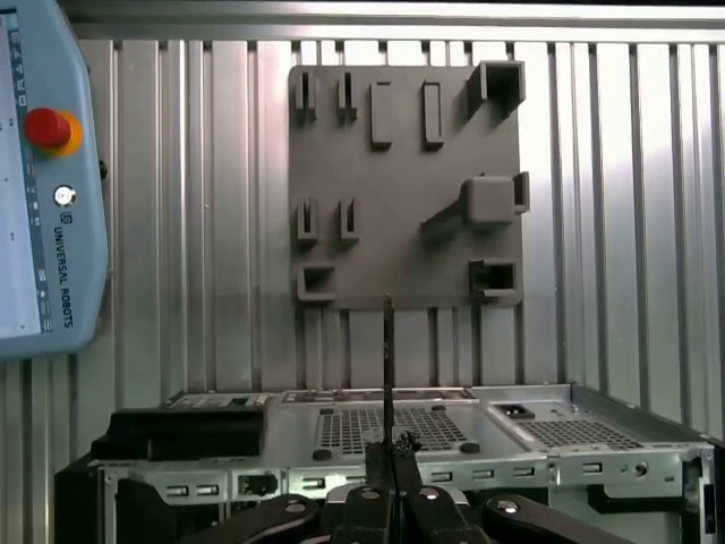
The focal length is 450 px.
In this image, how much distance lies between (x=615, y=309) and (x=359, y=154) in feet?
0.899

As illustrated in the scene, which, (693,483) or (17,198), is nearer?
(693,483)

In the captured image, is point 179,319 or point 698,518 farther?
point 179,319

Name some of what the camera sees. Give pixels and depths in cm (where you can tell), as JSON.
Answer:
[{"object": "ram", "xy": [387, 362]}, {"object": "teach pendant", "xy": [33, 181], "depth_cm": 35.2}, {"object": "holder tray", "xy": [397, 170], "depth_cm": 39.7}]

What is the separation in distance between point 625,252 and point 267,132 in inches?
13.59

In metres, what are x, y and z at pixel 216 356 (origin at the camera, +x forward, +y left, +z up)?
(0.393, 0.126, -0.069)

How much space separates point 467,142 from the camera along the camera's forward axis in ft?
1.316

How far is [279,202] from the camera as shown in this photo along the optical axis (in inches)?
15.65

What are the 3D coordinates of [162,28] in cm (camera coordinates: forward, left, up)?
(39.7, 17.7, 22.3)

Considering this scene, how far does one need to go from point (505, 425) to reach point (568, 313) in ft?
0.552

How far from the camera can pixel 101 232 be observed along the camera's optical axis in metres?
0.349

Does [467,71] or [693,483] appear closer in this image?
[693,483]

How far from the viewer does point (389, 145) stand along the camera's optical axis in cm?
39.3

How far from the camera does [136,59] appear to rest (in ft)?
1.292

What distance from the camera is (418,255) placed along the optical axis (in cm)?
39.8

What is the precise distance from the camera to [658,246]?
0.414m

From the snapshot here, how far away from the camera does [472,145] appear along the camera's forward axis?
1.317 ft

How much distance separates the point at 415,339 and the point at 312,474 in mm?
195
